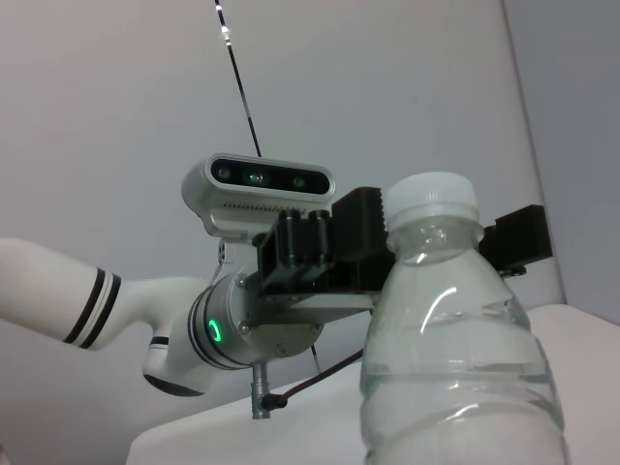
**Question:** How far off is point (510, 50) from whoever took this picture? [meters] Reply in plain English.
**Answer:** The depth of point (510, 50) is 0.759 meters.

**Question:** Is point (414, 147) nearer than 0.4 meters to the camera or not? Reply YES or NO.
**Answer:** NO

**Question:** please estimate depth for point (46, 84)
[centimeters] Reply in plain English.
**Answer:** The distance from the camera to point (46, 84) is 70.4 centimeters.

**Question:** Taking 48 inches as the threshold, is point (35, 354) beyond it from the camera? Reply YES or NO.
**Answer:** NO

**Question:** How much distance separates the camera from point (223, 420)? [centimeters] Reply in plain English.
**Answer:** From the lens, point (223, 420) is about 71.2 centimeters away.

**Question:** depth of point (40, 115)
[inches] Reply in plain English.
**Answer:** Point (40, 115) appears at a camera distance of 27.9 inches.

